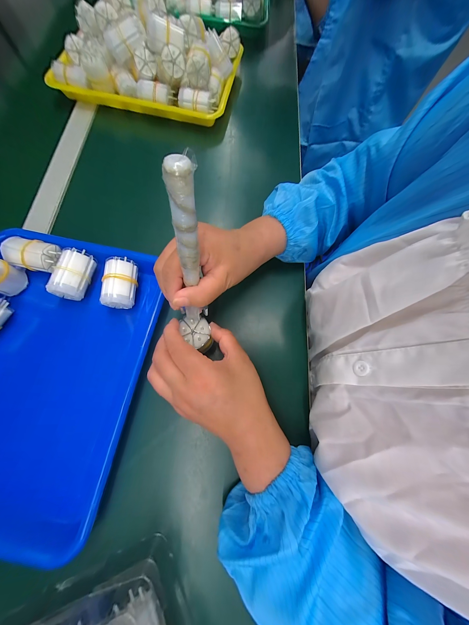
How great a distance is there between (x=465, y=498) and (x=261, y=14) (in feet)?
3.116

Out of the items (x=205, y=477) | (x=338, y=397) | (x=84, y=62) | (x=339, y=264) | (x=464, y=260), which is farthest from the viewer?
(x=84, y=62)

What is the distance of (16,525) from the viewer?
0.664 feet

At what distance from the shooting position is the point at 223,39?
1.367 ft

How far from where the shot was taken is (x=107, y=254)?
28.6cm

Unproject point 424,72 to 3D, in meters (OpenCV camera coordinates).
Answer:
(0.498, -0.630, 0.545)

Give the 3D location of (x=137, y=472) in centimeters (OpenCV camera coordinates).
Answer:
(-11.2, 18.5, 24.0)

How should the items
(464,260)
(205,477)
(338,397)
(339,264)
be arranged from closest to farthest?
(464,260)
(338,397)
(339,264)
(205,477)

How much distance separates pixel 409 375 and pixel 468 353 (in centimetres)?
3.3

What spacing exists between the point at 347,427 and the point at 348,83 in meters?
0.835

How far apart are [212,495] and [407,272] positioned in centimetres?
29.6

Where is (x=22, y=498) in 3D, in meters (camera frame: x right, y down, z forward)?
(-0.218, 0.191, 0.213)

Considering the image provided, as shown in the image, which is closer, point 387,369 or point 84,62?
point 387,369

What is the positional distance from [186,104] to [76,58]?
0.707ft

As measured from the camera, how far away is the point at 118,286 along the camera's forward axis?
0.257 meters

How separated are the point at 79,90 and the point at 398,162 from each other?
1.810 ft

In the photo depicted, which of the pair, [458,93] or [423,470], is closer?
[423,470]

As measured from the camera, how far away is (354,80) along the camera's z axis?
0.555 metres

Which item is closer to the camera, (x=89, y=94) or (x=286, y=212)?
(x=286, y=212)

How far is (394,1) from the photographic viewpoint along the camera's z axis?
441 mm

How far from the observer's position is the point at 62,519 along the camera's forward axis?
8.16 inches

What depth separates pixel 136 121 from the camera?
1.364 ft

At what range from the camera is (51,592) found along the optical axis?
202mm
